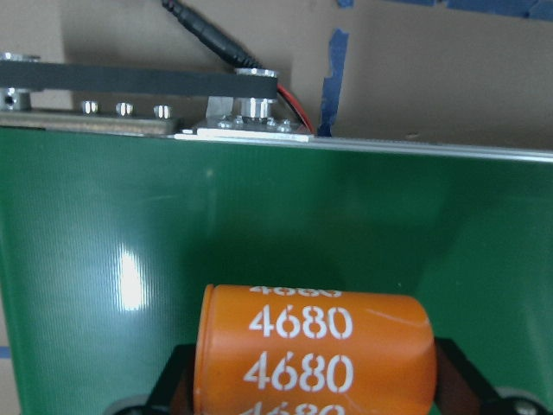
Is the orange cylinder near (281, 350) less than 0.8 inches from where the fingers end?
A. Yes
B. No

B. No

